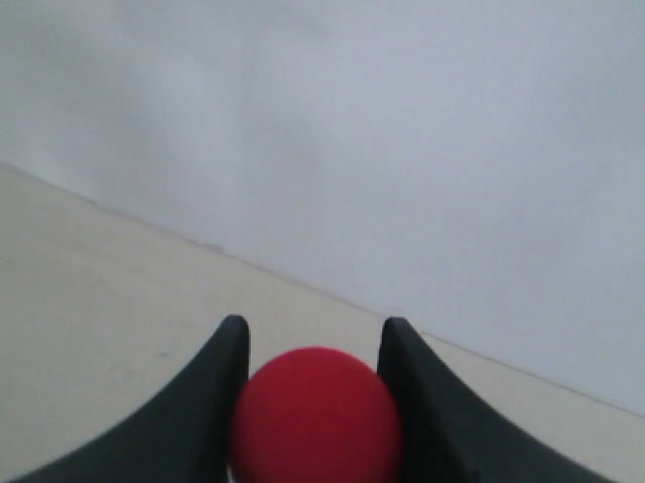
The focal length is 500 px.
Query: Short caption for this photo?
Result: Red round object between gripper fingers
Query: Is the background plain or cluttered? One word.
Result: Plain
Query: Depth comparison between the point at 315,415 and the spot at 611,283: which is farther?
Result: The spot at 611,283.
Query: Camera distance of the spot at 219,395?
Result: 9cm.
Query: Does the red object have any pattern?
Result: No, it looks plain red with no visible pattern.
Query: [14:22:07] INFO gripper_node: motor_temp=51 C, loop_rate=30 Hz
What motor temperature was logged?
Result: 51 C
